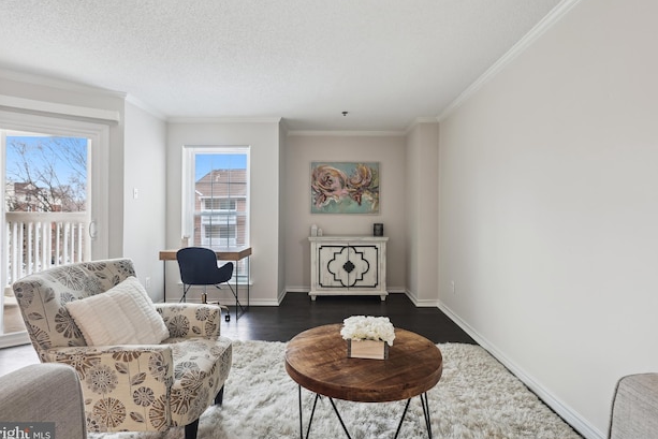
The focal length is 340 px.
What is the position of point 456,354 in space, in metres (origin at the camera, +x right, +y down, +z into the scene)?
(1.03, 1.09, 2.76)

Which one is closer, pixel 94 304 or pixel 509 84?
pixel 94 304

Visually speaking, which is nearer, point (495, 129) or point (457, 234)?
point (495, 129)

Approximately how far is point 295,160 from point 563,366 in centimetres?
395

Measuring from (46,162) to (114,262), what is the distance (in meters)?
2.04

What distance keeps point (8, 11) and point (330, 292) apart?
157 inches

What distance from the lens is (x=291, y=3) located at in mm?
1956

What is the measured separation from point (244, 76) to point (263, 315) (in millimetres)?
2543

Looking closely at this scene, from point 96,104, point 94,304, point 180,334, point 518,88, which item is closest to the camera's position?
point 94,304

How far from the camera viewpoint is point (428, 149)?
4.32 metres

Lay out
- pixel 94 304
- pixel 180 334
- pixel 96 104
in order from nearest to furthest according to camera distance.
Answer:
pixel 94 304 → pixel 180 334 → pixel 96 104

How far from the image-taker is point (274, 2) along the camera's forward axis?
1944mm

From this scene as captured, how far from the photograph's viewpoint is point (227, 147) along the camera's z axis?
14.5ft

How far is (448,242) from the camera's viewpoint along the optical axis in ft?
13.0

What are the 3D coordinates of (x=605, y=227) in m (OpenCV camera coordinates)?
(1.35, 0.04, 1.67)

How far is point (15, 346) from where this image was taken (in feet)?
9.90

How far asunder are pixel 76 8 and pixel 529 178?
120 inches

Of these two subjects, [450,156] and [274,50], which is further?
[450,156]

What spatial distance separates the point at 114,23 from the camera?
2.15 m

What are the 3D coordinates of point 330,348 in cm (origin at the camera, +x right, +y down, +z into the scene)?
(0, 65, 170)

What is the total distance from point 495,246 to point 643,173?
1391 mm

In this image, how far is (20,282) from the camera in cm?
147

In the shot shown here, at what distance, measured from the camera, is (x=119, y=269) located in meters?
2.04
